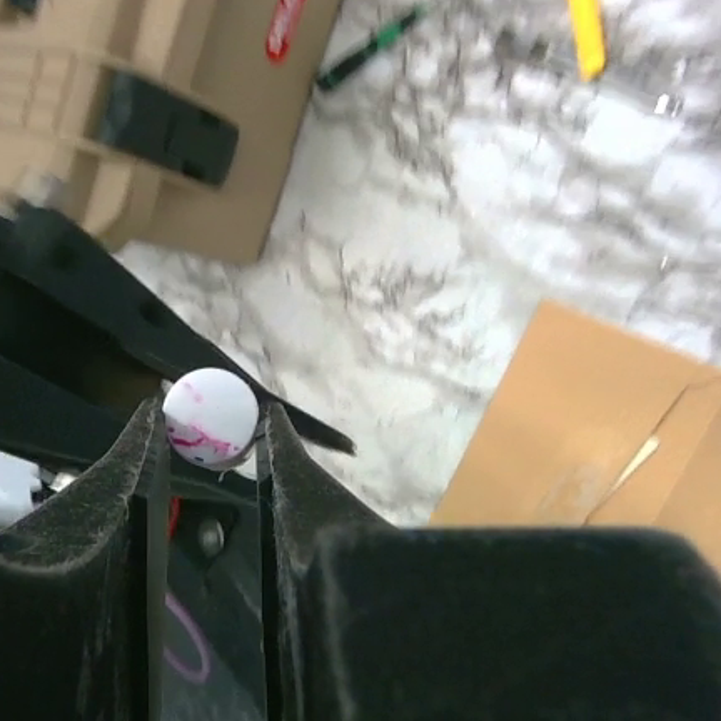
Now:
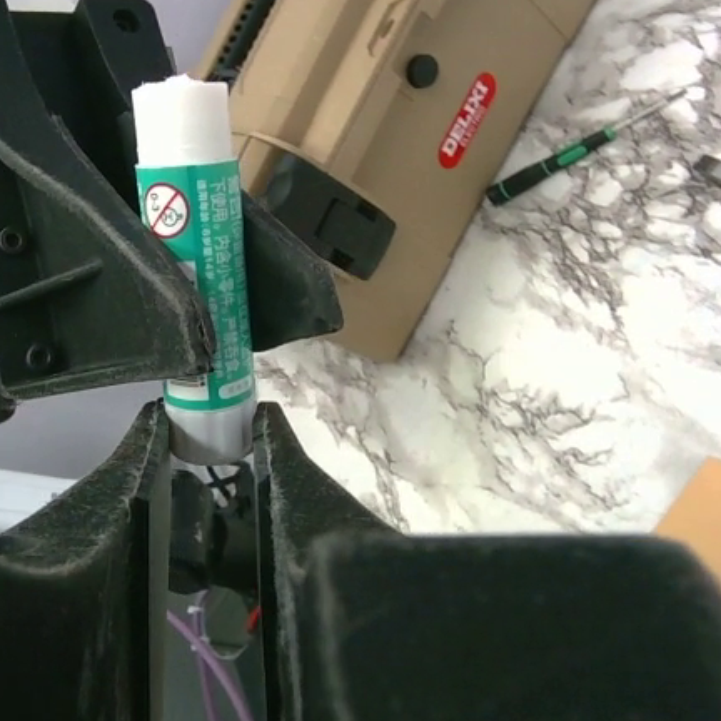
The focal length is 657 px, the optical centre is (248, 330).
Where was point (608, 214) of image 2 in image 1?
[429, 92]
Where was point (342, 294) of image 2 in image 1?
[199, 206]
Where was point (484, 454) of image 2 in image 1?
[355, 333]
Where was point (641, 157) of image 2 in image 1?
[450, 34]
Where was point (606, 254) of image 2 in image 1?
[433, 130]
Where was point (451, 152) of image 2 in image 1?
[277, 46]
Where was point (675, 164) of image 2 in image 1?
[480, 39]
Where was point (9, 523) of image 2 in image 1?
out of view
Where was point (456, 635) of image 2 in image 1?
on the gripper
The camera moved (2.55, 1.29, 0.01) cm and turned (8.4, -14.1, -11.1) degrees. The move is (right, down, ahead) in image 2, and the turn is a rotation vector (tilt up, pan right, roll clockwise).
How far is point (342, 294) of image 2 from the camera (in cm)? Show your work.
Same point in image 1: (199, 206)
Lens distortion: small
With the camera's turn undone = (199, 206) rotated by (-8.4, 14.1, 11.1) degrees = (376, 311)
Disparity in x = 376 - 342 = 34 px
Pixels from centre = 376 - 248 = 128 px
Depth = (focal length × move right - pixels from centre × move ahead) / disparity = (657 × 2.55 - 128 × 0.01) / 34 = (1675.35 - 1.28) / 34 = 1674.07 / 34 = 49.2 cm
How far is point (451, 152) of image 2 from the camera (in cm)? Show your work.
Same point in image 1: (277, 46)
Lens distortion: small
With the camera's turn undone = (277, 46) rotated by (-8.4, 14.1, 11.1) degrees = (484, 169)
Disparity in x = 484 - 451 = 33 px
Pixels from centre = 484 - 248 = 236 px
Depth = (focal length × move right - pixels from centre × move ahead) / disparity = (657 × 2.55 - 236 × 0.01) / 33 = (1675.35 - 2.36) / 33 = 1672.99 / 33 = 50.7 cm
